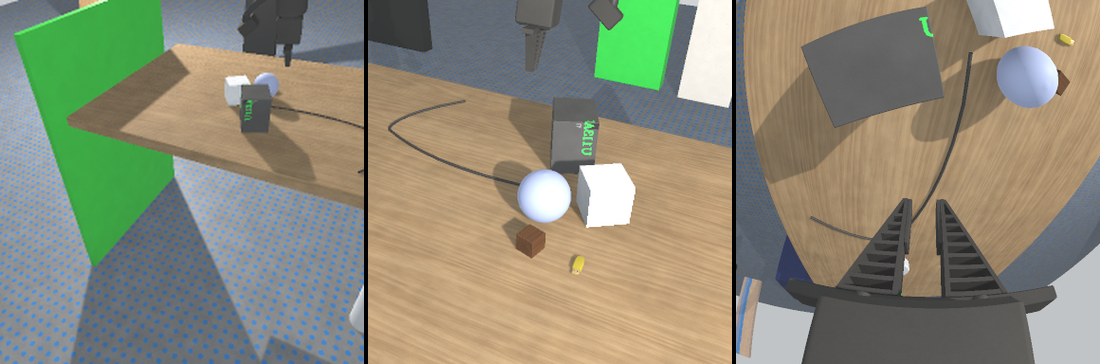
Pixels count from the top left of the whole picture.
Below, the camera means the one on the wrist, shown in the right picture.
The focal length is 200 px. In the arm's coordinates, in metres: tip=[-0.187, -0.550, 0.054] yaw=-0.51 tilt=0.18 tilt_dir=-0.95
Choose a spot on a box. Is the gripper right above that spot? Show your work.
Box: at (875, 66)
Going straight down, the gripper lands at: (905, 108)
Error right in the image ≈ -0.022 m
Error up in the image ≈ 0.062 m
Image right, in the arm's axes = (cos(yaw), sin(yaw)) = (cos(-0.51), sin(-0.51)) = (0.873, -0.488)
Image up, in the arm's axes = (-sin(yaw), cos(yaw)) = (0.488, 0.873)
Move = error right · image right + error up · image up = -0.022 · (0.873, -0.488) + 0.062 · (0.488, 0.873) = (0.011, 0.065) m
Goal = tip + move = (-0.187, -0.550) + (0.011, 0.065) = (-0.176, -0.485) m
Length of the move = √(0.011² + 0.065²) = 0.066 m
Lined up (within 0.02 m)? 0.066 ≥ 0.02, so no
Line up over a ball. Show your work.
Ball: at (1027, 76)
Going straight down, the gripper lands at: (905, 108)
Error right in the image ≈ 0.105 m
Error up in the image ≈ 0.054 m
Image right, in the arm's axes = (cos(yaw), sin(yaw)) = (cos(-0.51), sin(-0.51)) = (0.873, -0.488)
Image up, in the arm's axes = (-sin(yaw), cos(yaw)) = (0.488, 0.873)
Move = error right · image right + error up · image up = 0.105 · (0.873, -0.488) + 0.054 · (0.488, 0.873) = (0.118, -0.004) m
Goal = tip + move = (-0.187, -0.550) + (0.118, -0.004) = (-0.069, -0.554) m
Length of the move = √(0.118² + (-0.004)²) = 0.118 m
Lined up to begin with (within 0.02 m)? 0.118 ≥ 0.02, so no
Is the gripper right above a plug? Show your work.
Plug: at (1066, 39)
Going straight down, the gripper lands at: (905, 108)
Error right in the image ≈ 0.199 m
Error up in the image ≈ 0.108 m
Image right, in the arm's axes = (cos(yaw), sin(yaw)) = (cos(-0.51), sin(-0.51)) = (0.873, -0.488)
Image up, in the arm's axes = (-sin(yaw), cos(yaw)) = (0.488, 0.873)
Move = error right · image right + error up · image up = 0.199 · (0.873, -0.488) + 0.108 · (0.488, 0.873) = (0.226, -0.003) m
Goal = tip + move = (-0.187, -0.550) + (0.226, -0.003) = (0.039, -0.553) m
Length of the move = √(0.226² + (-0.003)²) = 0.226 m
Lined up (within 0.02 m)? 0.226 ≥ 0.02, so no
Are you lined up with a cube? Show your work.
Cube: at (1010, 16)
Going straight down, the gripper lands at: (905, 108)
Error right in the image ≈ 0.082 m
Error up in the image ≈ 0.105 m
Image right, in the arm's axes = (cos(yaw), sin(yaw)) = (cos(-0.51), sin(-0.51)) = (0.873, -0.488)
Image up, in the arm's axes = (-sin(yaw), cos(yaw)) = (0.488, 0.873)
Move = error right · image right + error up · image up = 0.082 · (0.873, -0.488) + 0.105 · (0.488, 0.873) = (0.123, 0.052) m
Goal = tip + move = (-0.187, -0.550) + (0.123, 0.052) = (-0.064, -0.498) m
Length of the move = √(0.123² + 0.052²) = 0.134 m
Lined up (within 0.02 m)? 0.134 ≥ 0.02, so no
